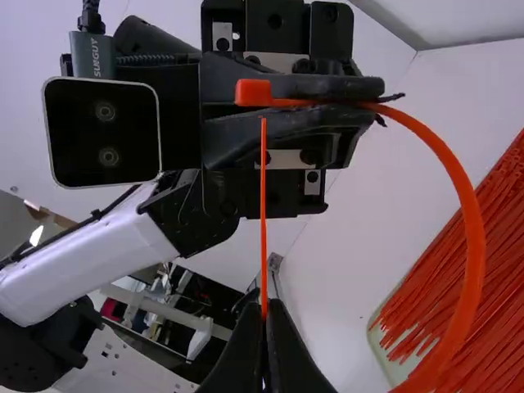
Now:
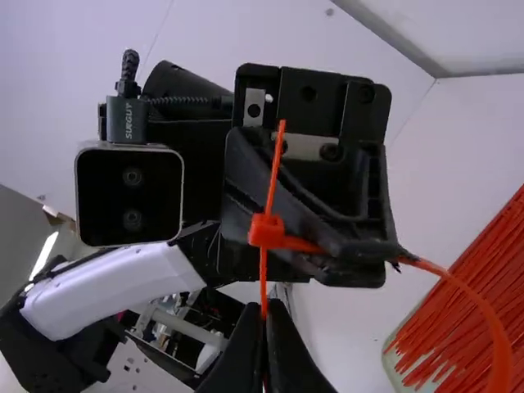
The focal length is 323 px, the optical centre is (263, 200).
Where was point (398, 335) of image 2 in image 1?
[382, 311]
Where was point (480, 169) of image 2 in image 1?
[461, 141]
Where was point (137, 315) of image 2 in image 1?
[125, 305]
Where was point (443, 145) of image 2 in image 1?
[425, 119]
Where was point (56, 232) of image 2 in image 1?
[41, 226]
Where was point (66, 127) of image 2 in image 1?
[35, 113]
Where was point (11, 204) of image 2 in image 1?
out of view
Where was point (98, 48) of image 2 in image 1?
[62, 27]
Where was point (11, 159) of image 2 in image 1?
out of view
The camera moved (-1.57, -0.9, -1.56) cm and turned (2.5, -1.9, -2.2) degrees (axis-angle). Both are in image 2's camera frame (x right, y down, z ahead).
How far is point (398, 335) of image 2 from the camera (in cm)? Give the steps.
Same point in image 1: (382, 311)
Lens distortion: small
With the camera's turn undone = (382, 311) rotated by (-2.5, 1.9, 2.2) degrees = (392, 333)
Parallax in x = 392 - 398 = -6 px, too small to triangulate
Depth: about 48.0 cm
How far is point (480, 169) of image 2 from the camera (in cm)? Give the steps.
Same point in image 1: (461, 141)
Lens distortion: small
With the camera's turn undone = (461, 141) rotated by (-2.5, 1.9, 2.2) degrees = (477, 162)
Parallax in y = 162 - 169 = -7 px, too small to triangulate
Depth: about 50.7 cm
